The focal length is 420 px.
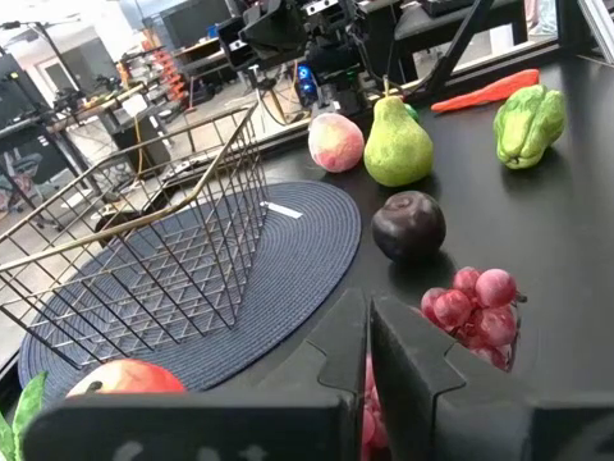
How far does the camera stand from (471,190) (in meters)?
0.33

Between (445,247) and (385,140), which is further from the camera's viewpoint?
(385,140)

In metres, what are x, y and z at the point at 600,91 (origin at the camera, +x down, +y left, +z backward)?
(-0.130, -0.274, -0.369)

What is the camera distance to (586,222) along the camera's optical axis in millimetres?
254

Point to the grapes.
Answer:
(473, 307)

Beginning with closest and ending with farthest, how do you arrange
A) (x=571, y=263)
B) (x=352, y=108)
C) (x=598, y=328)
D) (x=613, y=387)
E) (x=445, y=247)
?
(x=613, y=387), (x=598, y=328), (x=571, y=263), (x=445, y=247), (x=352, y=108)

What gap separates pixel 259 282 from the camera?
1.123ft

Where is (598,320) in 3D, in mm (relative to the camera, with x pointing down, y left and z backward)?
(46, -148, -201)

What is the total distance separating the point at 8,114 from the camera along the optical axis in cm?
338.4

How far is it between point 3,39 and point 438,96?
4.04 metres

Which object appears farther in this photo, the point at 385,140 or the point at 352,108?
the point at 352,108

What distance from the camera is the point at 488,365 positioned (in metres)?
0.06

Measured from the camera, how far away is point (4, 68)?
10.854 ft

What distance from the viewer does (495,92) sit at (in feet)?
1.57

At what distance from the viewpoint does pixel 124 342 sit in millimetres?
352

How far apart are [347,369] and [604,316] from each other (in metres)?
0.20

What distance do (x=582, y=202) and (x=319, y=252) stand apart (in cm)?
19.5

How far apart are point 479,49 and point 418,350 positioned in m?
0.68
